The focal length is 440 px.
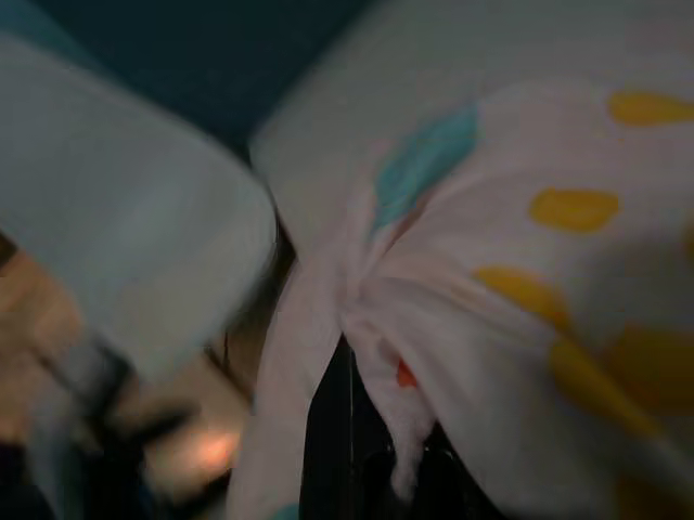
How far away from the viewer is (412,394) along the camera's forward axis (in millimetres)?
68

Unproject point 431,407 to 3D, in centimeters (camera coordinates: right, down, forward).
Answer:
(1.3, 2.3, 6.7)

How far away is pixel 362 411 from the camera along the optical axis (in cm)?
6.7

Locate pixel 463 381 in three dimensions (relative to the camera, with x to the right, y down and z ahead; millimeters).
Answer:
(18, 20, 67)

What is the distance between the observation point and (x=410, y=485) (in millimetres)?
62

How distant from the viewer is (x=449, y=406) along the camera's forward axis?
0.066 m

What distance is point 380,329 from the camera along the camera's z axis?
0.237 feet

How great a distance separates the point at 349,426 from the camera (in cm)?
6.6

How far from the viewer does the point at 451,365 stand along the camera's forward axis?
0.068 meters

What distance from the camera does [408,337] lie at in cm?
7.1

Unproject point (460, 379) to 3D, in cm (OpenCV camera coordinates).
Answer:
(1.7, 1.9, 6.8)

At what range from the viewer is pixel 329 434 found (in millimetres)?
66
